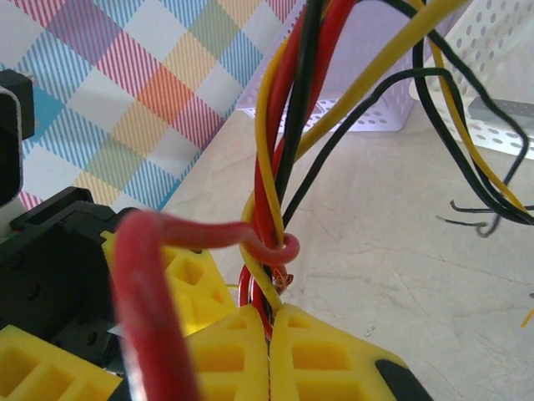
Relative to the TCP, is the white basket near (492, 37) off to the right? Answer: yes
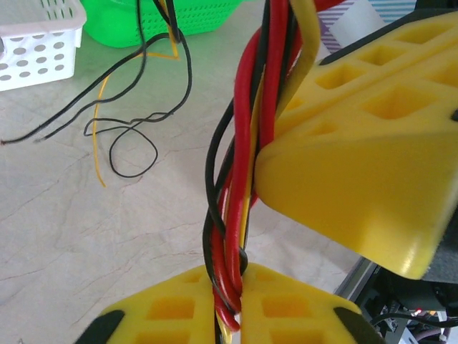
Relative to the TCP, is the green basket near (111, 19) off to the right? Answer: no
